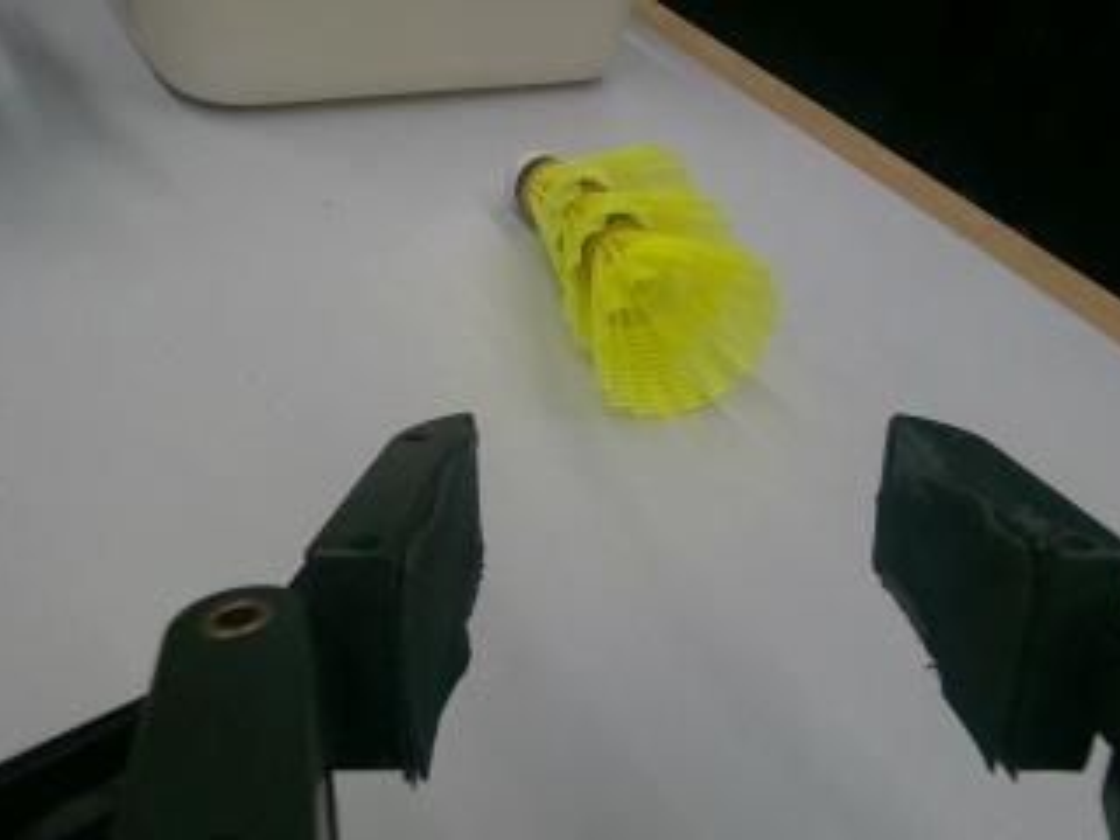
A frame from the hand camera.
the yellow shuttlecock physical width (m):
0.063
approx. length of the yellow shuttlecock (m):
0.094
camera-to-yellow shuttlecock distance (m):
0.264
